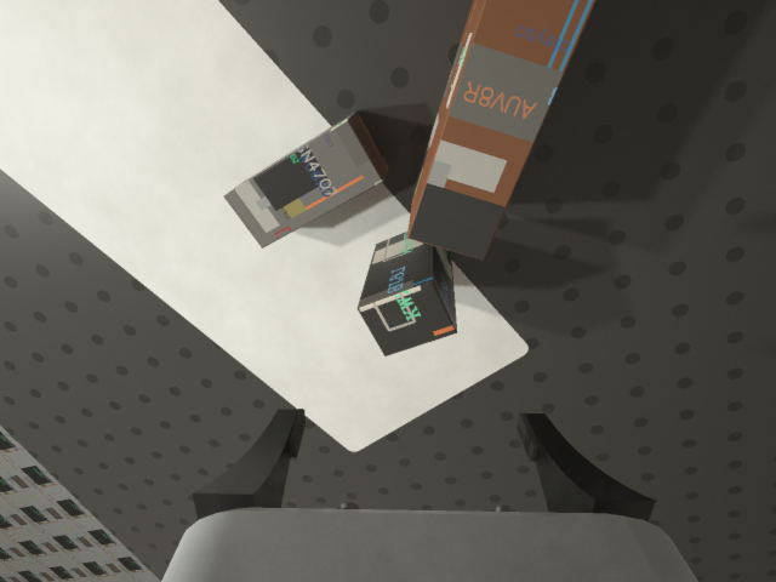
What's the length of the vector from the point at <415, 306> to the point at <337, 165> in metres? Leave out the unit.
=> 0.094
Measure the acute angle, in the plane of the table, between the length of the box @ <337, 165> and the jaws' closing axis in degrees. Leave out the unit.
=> 31
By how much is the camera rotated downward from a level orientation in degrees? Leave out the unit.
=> 60
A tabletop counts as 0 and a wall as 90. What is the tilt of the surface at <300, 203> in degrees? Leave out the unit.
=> 0
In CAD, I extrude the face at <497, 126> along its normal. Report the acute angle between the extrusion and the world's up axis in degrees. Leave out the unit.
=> 0
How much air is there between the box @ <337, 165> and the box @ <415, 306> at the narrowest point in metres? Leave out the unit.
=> 0.043
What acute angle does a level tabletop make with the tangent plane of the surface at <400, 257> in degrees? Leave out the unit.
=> 90
